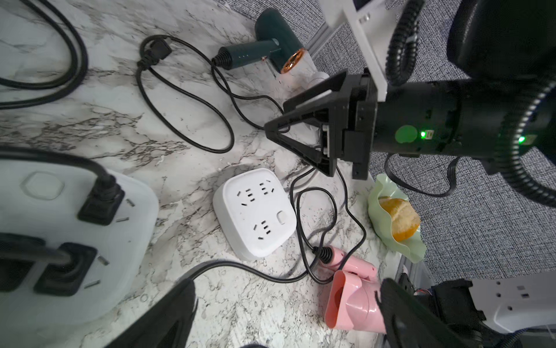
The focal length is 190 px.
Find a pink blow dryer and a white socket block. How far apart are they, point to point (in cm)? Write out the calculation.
Pink blow dryer: pixel (352, 308), depth ≈ 25.9 cm
White socket block: pixel (255, 214), depth ≈ 23.0 cm
Difference in the image plane ≈ 17.4 cm
Depth difference = 25.9 - 23.0 = 2.9 cm
Distance = √(difference in the image plane² + depth difference²) = √(17.4² + 2.9²) = 17.6 cm
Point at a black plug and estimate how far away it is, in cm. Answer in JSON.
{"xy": [105, 198], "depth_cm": 12.6}
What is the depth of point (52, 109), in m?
0.164
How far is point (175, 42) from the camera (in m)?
0.286
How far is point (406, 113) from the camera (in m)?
0.144
